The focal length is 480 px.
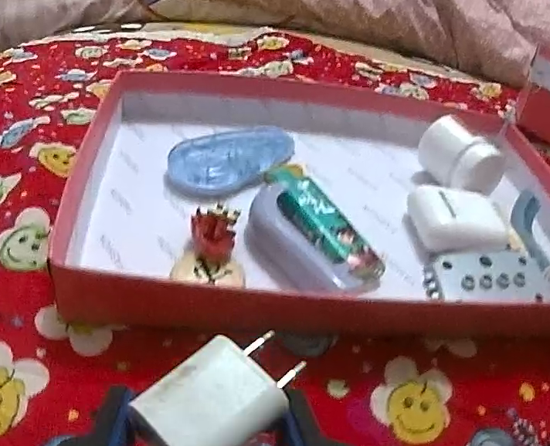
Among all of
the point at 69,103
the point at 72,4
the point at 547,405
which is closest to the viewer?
the point at 547,405

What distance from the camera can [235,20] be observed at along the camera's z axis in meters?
0.684

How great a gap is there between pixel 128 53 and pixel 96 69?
0.182 ft

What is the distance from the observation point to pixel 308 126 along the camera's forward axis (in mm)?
311

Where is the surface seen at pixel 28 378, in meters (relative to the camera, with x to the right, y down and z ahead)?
(-0.089, 0.056, 0.148)

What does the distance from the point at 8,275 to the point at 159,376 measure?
82 mm

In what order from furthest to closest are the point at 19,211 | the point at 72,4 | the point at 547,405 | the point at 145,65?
the point at 72,4 → the point at 145,65 → the point at 19,211 → the point at 547,405

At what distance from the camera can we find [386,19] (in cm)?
68.4

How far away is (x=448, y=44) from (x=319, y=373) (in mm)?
700

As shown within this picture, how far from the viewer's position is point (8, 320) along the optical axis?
0.164 m

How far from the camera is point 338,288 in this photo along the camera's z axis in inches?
7.42

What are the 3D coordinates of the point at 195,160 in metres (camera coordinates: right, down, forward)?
(-0.041, -0.034, 0.247)

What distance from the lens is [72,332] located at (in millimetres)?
168

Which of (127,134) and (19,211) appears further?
(127,134)

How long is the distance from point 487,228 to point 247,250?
0.127 m

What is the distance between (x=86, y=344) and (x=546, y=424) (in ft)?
0.656

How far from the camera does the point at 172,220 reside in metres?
0.223

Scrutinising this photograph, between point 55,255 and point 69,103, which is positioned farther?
point 69,103

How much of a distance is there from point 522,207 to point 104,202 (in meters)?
0.232

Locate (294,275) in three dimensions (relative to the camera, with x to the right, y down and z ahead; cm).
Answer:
(0.8, 2.2, 20.0)

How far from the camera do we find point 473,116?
32.0 cm

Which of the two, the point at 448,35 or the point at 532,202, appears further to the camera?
the point at 448,35

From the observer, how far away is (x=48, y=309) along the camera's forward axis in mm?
172
